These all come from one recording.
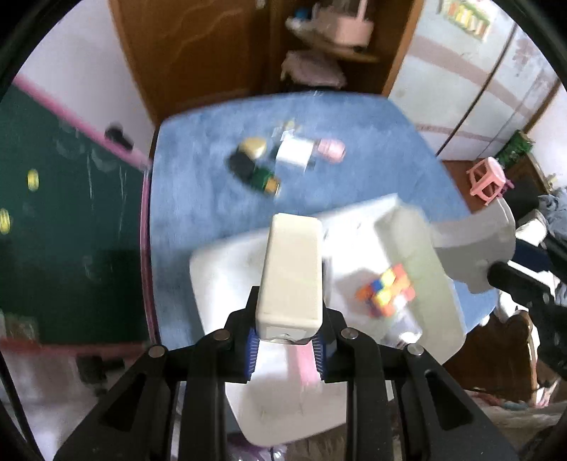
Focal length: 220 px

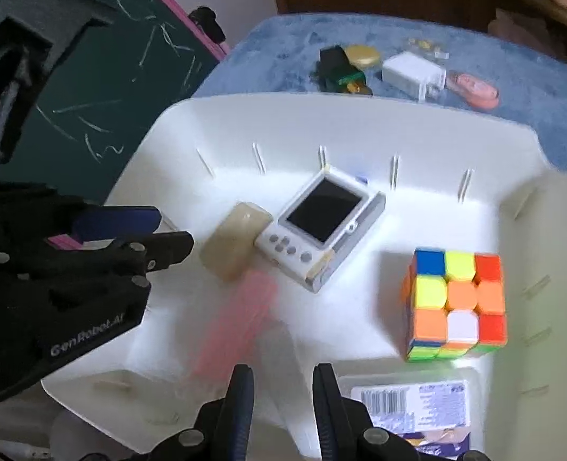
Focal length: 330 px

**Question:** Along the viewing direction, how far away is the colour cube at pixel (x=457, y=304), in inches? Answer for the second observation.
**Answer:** 5.9 inches

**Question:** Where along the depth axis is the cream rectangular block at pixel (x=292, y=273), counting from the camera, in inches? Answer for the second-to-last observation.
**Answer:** 3.4 inches

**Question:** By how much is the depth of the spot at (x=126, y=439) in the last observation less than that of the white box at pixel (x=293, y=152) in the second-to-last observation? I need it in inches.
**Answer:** 9.7 inches

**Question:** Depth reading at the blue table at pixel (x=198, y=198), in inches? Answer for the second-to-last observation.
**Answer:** 14.0 inches

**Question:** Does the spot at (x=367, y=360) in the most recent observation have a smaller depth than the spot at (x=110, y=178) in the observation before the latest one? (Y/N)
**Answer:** Y

